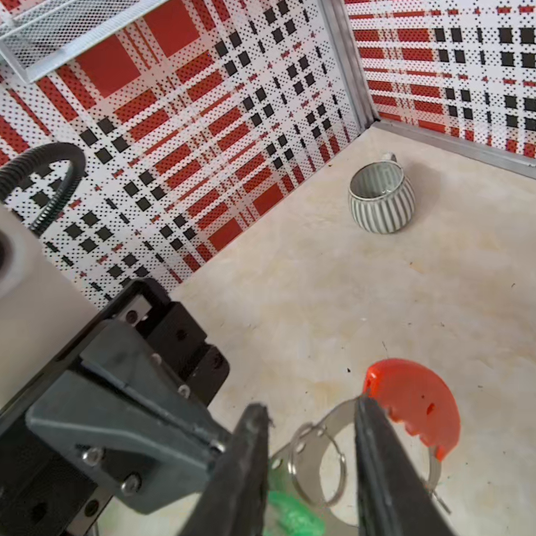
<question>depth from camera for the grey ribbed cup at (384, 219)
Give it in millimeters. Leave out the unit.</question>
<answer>557</answer>
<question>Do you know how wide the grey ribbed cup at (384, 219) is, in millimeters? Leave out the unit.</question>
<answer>94</answer>
